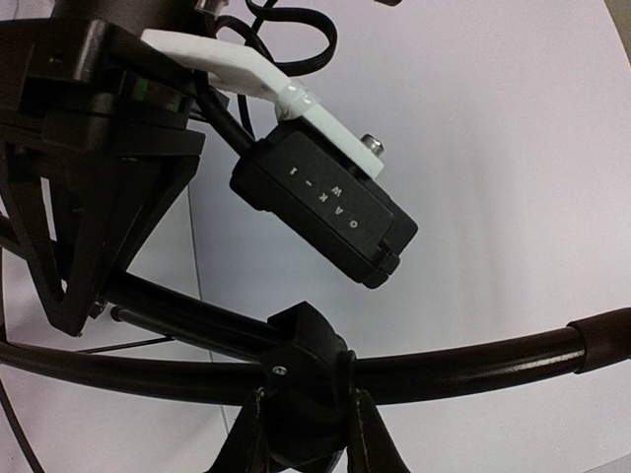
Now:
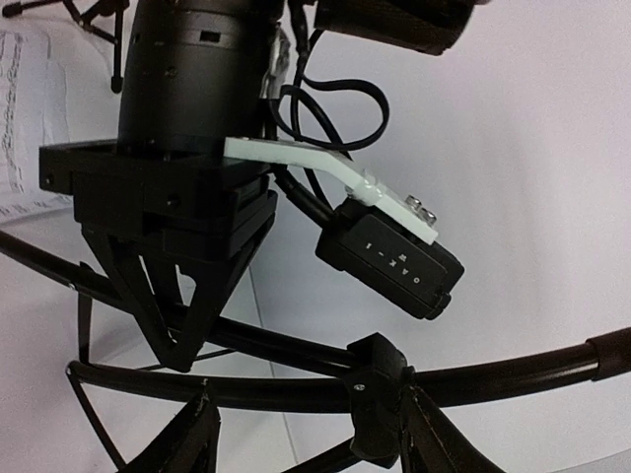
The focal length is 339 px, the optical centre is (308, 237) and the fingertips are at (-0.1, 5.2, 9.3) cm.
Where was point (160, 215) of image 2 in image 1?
[44, 83]
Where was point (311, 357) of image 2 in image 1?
[226, 329]
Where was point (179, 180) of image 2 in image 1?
[69, 38]
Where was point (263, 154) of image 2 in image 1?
[181, 45]
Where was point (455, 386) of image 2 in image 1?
[408, 377]
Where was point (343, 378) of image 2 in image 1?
[260, 359]
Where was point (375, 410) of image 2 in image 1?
[300, 402]
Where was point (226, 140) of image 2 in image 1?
[145, 30]
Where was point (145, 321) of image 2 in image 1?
[36, 265]
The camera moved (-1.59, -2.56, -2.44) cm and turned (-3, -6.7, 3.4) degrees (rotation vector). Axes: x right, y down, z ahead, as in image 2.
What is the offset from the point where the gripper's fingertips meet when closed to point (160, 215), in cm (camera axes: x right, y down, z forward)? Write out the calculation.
In image 1: (44, 83)
Lens distortion: too large to triangulate
Depth ≈ 8.8 cm
Right of the camera ≈ -4.1 cm
Down from the camera ≈ -0.6 cm
Offset = (right, down, depth) - fingertips = (-4.1, -0.6, 8.8) - (-0.1, 5.2, 9.3) = (-4.0, -5.8, -0.5) cm
If I closed now, would that point be between the fingertips? no
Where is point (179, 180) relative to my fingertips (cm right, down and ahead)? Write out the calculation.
In image 1: (69, 38)
Lens distortion: too large to triangulate
Depth ≈ 7.7 cm
Right of the camera ≈ -3.1 cm
Down from the camera ≈ -1.4 cm
Offset = (right, down, depth) - fingertips = (-3.1, -1.4, 7.7) - (-0.1, 5.2, 9.3) = (-3.0, -6.6, -1.6) cm
If I closed now, would that point be between the fingertips? no
